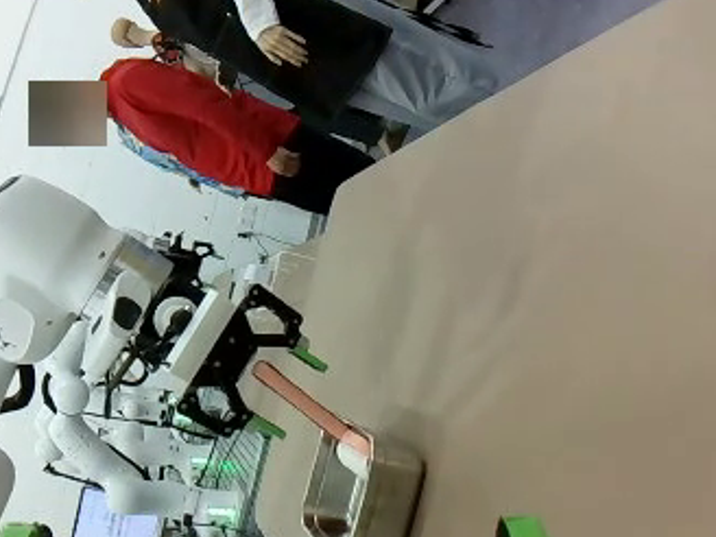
Q: The point at [487, 444] — depth? I need it in centimeters. Leave out the unit.
A: 60
Q: The point at [581, 166] — depth? I need it in centimeters. Leave out the unit.
A: 58
Q: The point at [304, 400] — depth? I need it in centimeters. Leave out the unit.
A: 73
Q: The point at [101, 247] — depth? I need it in centimeters. Leave out the unit.
A: 64
